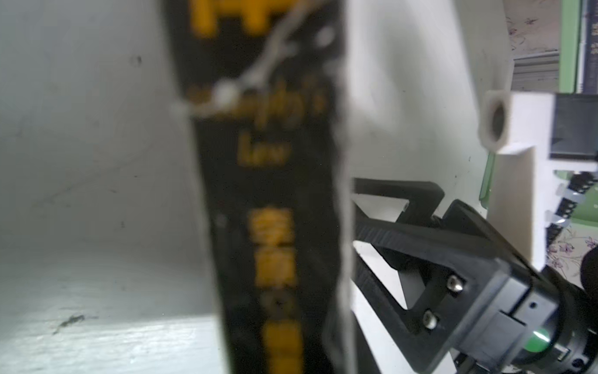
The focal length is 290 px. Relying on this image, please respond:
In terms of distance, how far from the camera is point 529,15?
58.3cm

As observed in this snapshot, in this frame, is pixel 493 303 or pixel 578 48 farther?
pixel 578 48

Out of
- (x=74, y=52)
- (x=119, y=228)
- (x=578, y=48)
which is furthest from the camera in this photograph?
(x=578, y=48)

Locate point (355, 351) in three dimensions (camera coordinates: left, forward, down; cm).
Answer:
(-1.2, 6.6, 3.3)

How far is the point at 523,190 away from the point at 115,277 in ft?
0.607

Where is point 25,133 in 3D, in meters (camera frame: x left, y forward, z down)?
(0.087, 0.098, -0.016)

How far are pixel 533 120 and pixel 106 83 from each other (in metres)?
0.181

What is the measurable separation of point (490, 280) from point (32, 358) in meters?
0.172

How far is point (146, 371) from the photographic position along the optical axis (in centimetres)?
14.1

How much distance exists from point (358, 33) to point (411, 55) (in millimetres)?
95

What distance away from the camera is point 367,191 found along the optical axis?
8.02 inches

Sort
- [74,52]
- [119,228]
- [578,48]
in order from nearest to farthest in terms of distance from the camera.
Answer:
[74,52], [119,228], [578,48]

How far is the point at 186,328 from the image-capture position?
15.2 cm

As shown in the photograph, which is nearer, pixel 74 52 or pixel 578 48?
pixel 74 52

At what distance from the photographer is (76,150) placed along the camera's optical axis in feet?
0.354

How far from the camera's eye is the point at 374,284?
14.7 cm

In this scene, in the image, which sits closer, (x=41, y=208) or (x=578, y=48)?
(x=41, y=208)

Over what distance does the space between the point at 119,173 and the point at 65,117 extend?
25 mm

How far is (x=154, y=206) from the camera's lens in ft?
0.428

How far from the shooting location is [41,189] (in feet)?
0.340

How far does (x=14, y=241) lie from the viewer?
102mm

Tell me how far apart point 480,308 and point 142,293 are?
0.144m

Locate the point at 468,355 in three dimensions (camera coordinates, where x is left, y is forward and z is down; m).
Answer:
(-0.080, 0.141, 0.074)
